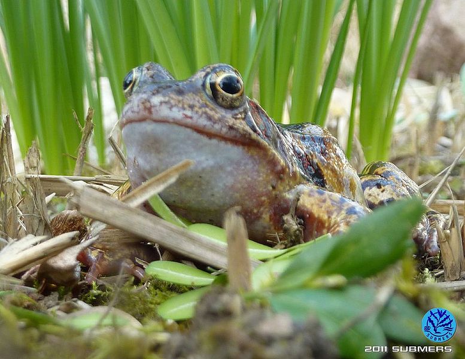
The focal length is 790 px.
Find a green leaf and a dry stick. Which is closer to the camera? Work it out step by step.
Green leaf: pixel (358, 246), depth ≈ 10.6 cm
Dry stick: pixel (149, 227), depth ≈ 12.8 cm
Comparison: 10.6 < 12.8
Closer: green leaf
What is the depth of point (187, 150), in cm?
14.7
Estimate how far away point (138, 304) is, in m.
0.131
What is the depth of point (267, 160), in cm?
15.8
